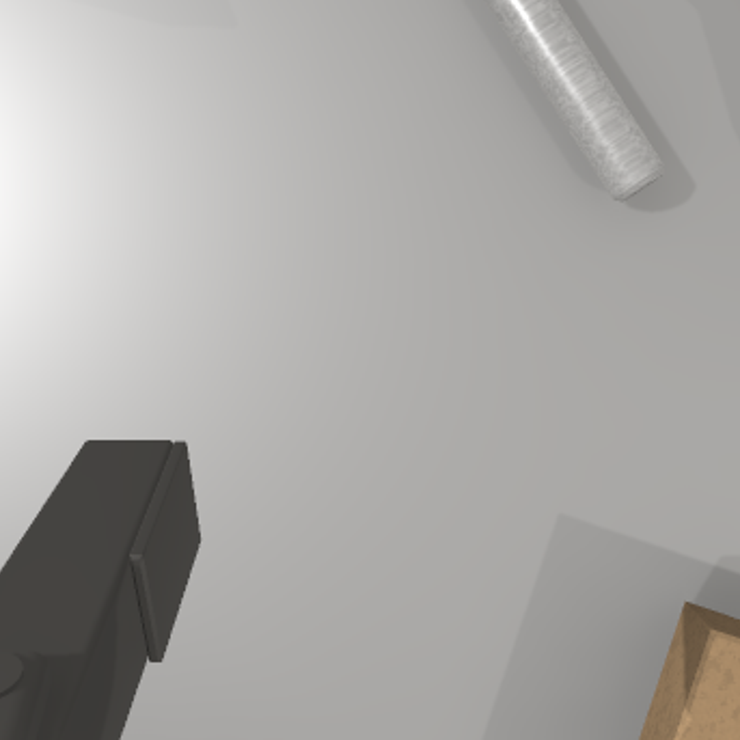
Question: What's the distance between the gripper's fingertips and the spot at pixel (x=684, y=104) in cm? Number only.
Answer: 11.8

